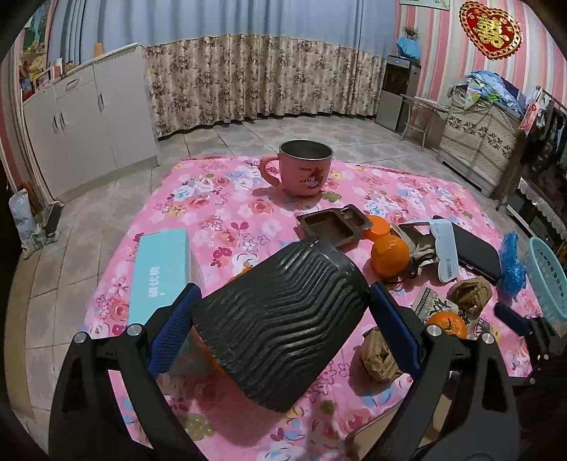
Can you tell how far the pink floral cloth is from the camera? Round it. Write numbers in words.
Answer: Eleven inches.
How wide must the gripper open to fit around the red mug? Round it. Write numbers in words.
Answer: Four inches.
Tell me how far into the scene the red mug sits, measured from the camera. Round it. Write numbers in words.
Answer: Eleven inches.
